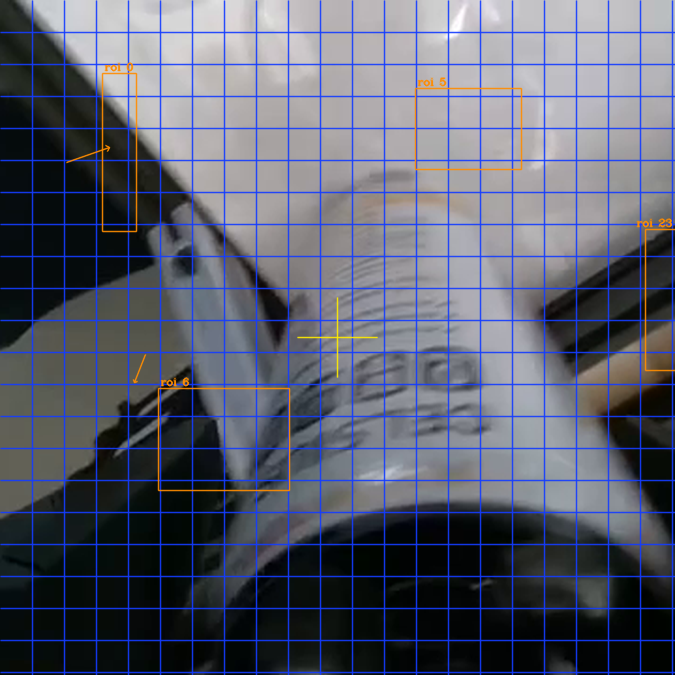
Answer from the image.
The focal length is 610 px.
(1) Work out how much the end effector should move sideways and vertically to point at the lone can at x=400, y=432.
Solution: The end effector points straight at the lone can at x=400, y=432 after shifting 0.6 centimeters to the left and 2.0 centimeters up.
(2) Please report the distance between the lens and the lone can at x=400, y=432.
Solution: The depth of the lone can at x=400, y=432 is 7.2 centimeters.
